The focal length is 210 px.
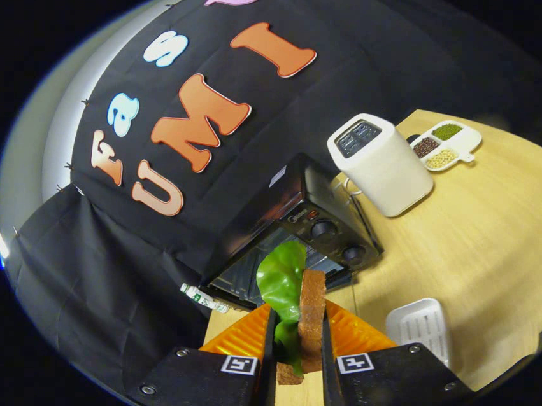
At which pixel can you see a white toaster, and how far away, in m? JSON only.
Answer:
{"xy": [379, 164], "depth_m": 0.270}

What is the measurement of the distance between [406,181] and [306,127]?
16.24 inches

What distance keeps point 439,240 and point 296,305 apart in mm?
264

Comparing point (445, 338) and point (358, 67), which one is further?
point (358, 67)

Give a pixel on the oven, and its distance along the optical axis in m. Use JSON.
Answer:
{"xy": [299, 234], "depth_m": 0.264}

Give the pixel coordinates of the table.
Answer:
(493, 234)

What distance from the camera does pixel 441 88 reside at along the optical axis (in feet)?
1.361

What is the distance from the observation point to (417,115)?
1.558 feet

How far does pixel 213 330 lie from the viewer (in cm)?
61.6

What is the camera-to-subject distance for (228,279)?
38.9 cm

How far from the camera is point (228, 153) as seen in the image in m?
0.689

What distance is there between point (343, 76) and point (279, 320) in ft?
2.225

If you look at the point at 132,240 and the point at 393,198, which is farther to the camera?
the point at 132,240

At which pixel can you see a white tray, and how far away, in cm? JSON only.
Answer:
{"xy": [423, 329], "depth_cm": 15.7}

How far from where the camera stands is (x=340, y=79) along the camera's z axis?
0.497m

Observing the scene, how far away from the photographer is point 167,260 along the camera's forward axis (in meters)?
1.018

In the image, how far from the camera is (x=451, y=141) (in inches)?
11.51

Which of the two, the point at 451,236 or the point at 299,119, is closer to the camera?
the point at 451,236

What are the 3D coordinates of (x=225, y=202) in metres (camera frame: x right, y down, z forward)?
(-0.182, -0.003, 0.812)

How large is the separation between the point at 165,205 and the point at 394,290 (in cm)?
92.5

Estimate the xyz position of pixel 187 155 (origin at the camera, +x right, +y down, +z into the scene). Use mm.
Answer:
(-312, -203, 714)

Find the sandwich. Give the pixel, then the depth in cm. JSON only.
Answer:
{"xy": [307, 317], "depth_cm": 10.1}
